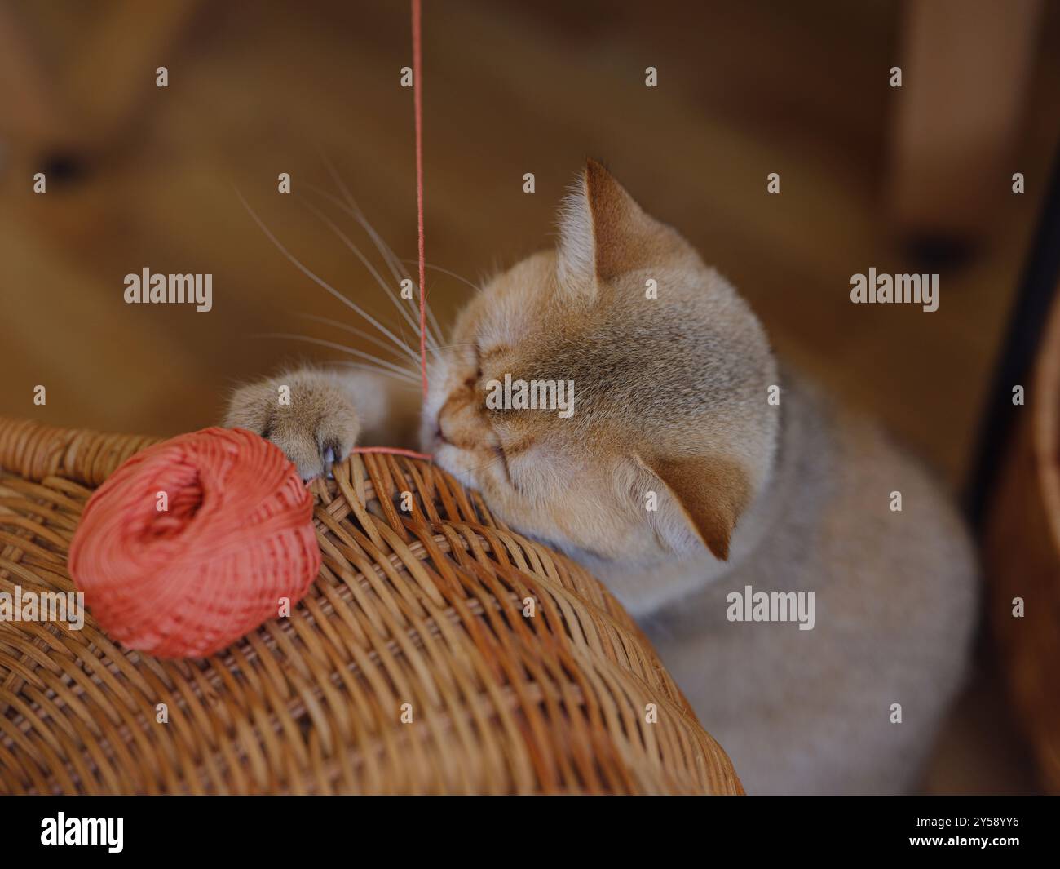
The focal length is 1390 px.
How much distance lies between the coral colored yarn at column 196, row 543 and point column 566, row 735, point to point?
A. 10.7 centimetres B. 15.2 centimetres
A
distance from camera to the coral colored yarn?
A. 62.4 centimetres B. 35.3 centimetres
B
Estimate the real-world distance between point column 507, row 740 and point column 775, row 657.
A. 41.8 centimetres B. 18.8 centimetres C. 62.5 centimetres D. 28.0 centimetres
B
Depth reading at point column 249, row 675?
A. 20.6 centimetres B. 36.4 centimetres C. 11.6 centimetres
B
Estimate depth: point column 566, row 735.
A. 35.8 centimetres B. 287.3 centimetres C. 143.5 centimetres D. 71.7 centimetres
A
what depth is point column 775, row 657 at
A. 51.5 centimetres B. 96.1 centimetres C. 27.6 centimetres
A
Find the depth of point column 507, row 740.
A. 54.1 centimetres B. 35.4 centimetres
B
